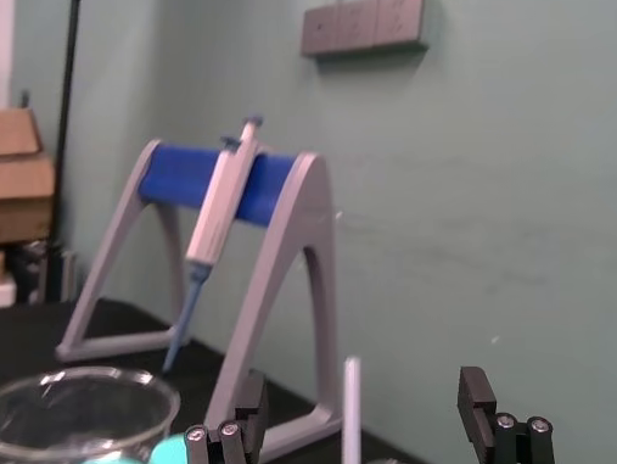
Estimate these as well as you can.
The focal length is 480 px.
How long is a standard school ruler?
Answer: A standard school ruler is about 30 centimetres, or 12 inches, long.
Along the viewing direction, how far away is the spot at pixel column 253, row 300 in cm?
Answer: The spot at pixel column 253, row 300 sits about 40.1cm away.
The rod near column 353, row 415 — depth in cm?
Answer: 20.9cm or so.
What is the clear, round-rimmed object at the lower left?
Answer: It is a clear glass container, which looks like a beaker or dish.
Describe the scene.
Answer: A pipette hangs on a stand on a black surface, in front of a plain painted wall. A clear round glass container sits at the lower left, with cardboard boxes farther back. Two black gripper fingers show at the bottom edge.
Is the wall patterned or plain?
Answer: The wall is plain, with only a few faint smudges and small pale specks.
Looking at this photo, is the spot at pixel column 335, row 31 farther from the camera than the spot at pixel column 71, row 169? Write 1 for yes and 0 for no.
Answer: 0
